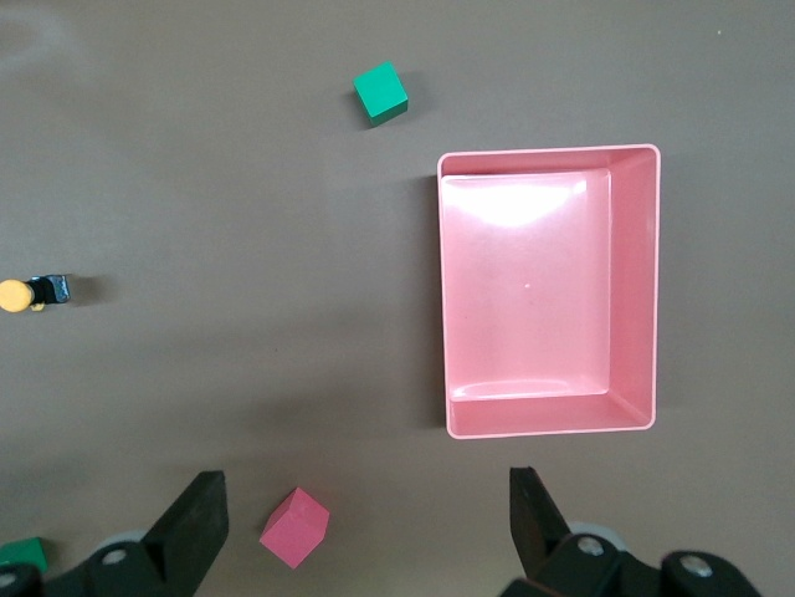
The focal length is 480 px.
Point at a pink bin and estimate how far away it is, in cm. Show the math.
Location: (634, 285)
Endpoints: (442, 296), (656, 288)
Span in the image = √((656 - 442)² + (296 - 288)²) = 214 px
Physical span ≈ 25.2 cm
Depth = focal length × physical span / span in the image = 480 × 25.2 / 214 = 56.5 cm
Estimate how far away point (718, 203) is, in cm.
61.5
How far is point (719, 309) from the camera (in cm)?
63.4
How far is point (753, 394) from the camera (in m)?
0.650
